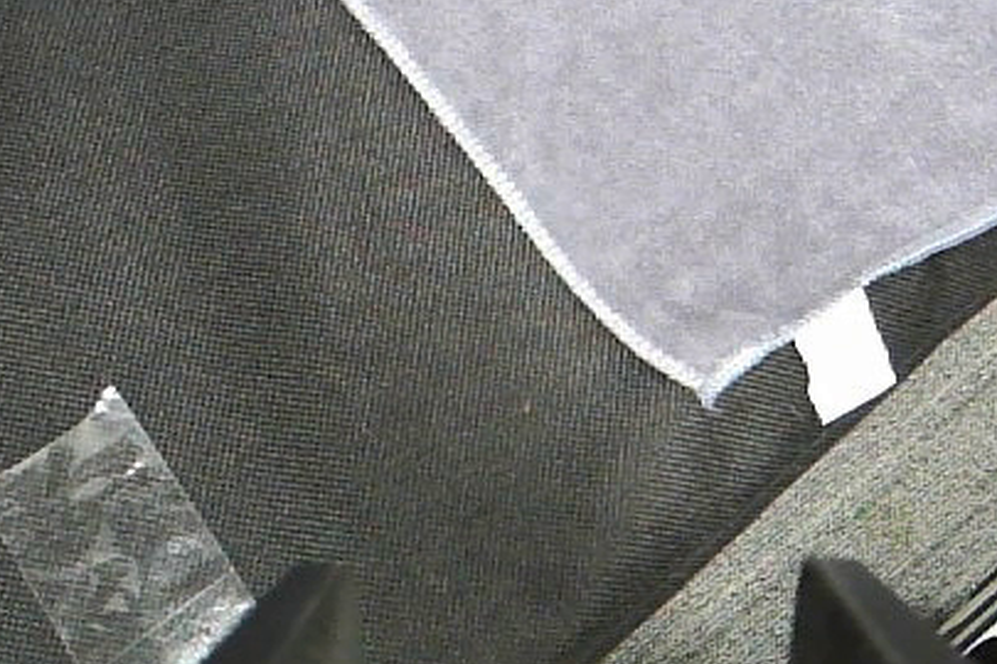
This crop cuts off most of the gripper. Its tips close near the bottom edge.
Question: what's the forward distance to the little white tag at (850, 357) from the fingertips along the tool axis
Answer in millimetres.
Answer: ~222 millimeters.

Question: In this wrist-cam shot, is the little white tag at (850, 357) on the left or the right side of the fingers?
Answer: Right.

